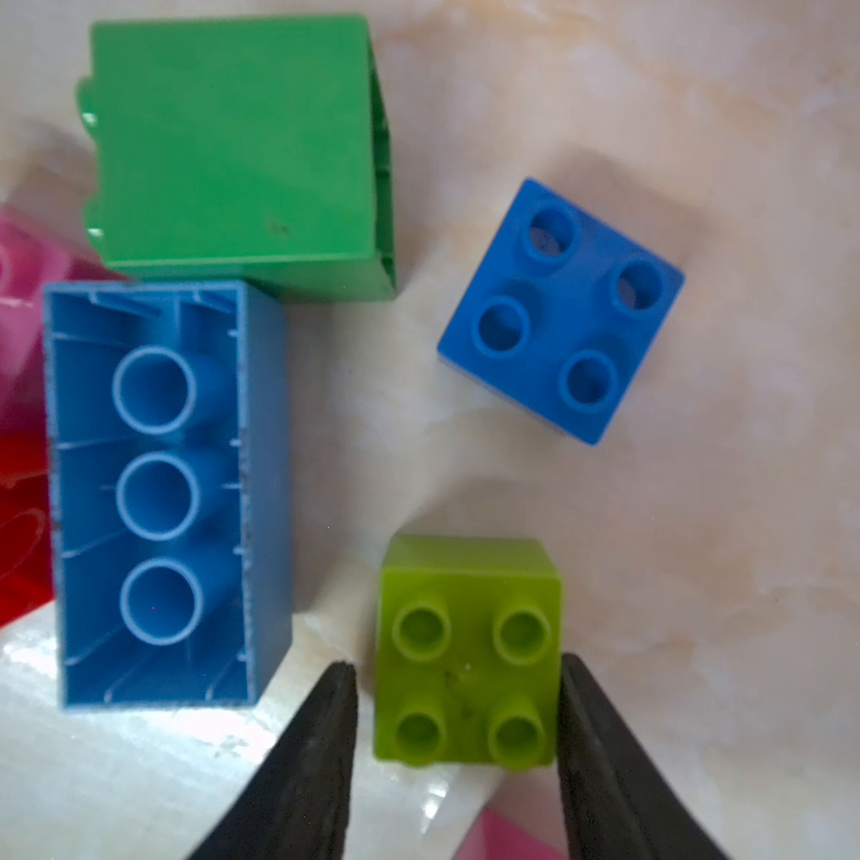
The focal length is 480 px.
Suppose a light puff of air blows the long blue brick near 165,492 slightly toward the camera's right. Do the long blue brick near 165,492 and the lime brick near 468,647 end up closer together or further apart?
closer together

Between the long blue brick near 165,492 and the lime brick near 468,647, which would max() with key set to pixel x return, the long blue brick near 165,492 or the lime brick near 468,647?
the lime brick

